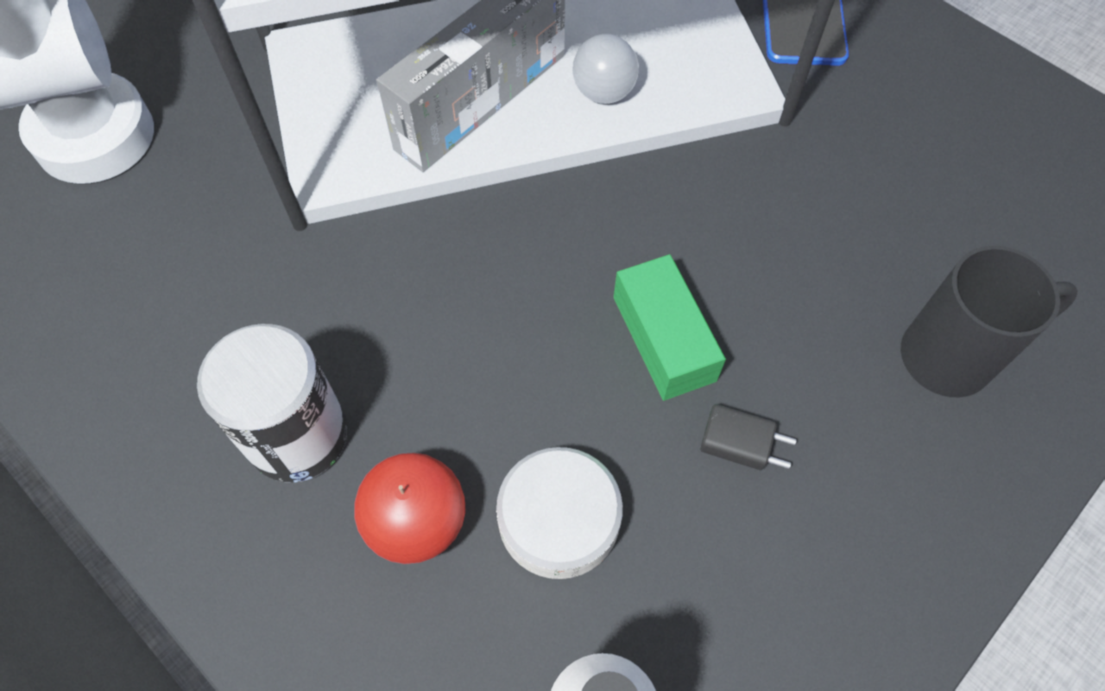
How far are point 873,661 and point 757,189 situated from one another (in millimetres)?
386

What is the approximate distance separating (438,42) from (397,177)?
0.376 ft

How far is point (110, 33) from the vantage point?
843mm

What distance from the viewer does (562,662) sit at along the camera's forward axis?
1.928 ft

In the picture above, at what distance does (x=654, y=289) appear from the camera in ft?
2.198

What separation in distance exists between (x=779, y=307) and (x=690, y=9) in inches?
12.41

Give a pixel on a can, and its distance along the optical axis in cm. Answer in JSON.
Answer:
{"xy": [274, 402], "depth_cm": 55.2}

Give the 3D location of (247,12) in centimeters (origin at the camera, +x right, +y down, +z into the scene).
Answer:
(-18.9, -20.6, 55.1)

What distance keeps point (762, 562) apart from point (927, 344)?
0.656ft

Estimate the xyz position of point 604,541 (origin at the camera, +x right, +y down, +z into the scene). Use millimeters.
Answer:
(35, 129, 589)

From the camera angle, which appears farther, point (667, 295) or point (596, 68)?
point (596, 68)

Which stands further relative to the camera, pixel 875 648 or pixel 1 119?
pixel 1 119

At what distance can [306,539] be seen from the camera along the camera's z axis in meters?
0.624

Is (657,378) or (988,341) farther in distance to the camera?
(657,378)

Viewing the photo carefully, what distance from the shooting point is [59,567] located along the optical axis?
1.140 meters

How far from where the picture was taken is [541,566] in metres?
0.585

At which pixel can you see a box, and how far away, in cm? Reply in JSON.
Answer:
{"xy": [468, 74], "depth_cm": 70.9}

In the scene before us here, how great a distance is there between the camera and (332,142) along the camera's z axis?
0.763 metres

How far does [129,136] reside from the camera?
74.9cm
